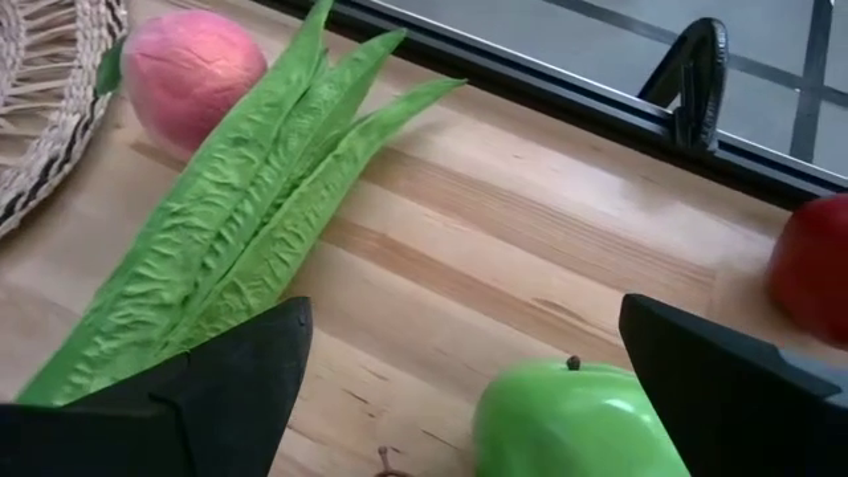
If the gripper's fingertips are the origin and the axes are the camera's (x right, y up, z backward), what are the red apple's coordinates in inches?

(6.5, 0.2, -3.5)

